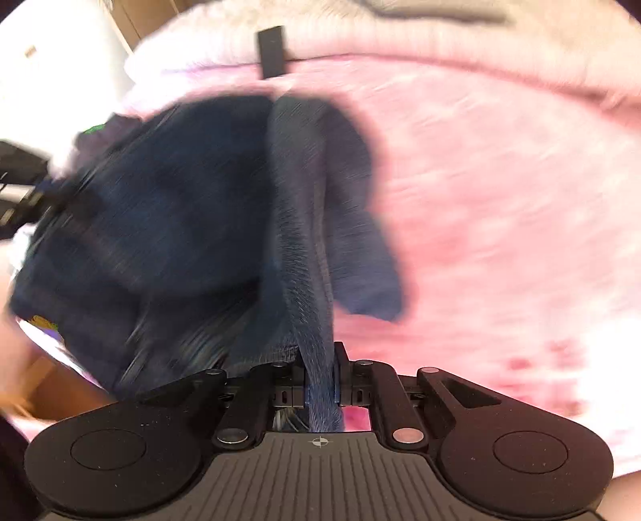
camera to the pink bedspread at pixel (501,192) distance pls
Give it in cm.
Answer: The picture puts the pink bedspread at pixel (501,192) at a depth of 39.1 cm.
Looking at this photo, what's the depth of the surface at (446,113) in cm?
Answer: From the viewpoint of this photo, the surface at (446,113) is 45.7 cm away.
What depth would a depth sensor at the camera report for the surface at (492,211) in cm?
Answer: From where the picture was taken, the surface at (492,211) is about 38.5 cm away.
